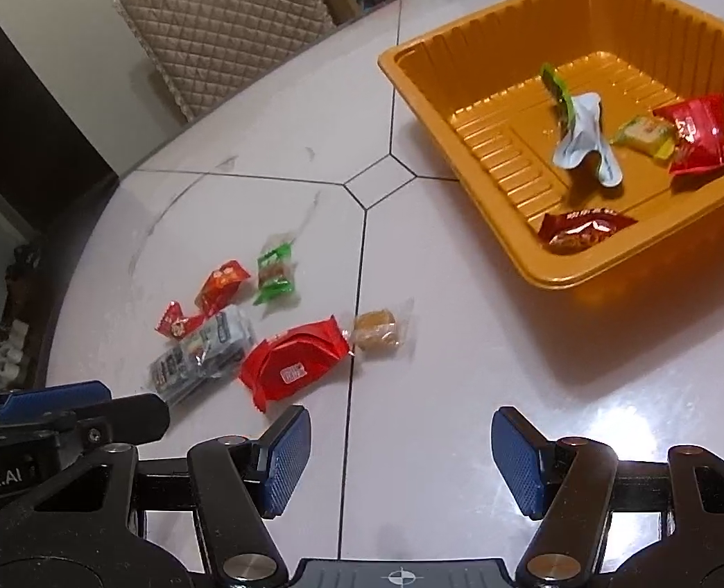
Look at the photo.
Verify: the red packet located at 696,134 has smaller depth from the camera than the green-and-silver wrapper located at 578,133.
Yes.
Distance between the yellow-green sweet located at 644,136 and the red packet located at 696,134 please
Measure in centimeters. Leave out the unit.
4.0
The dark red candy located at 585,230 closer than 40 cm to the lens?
Yes.
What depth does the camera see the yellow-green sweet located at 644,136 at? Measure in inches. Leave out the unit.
11.1
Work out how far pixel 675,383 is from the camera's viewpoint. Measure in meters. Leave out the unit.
0.205
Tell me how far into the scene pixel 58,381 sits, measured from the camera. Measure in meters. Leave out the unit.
0.426
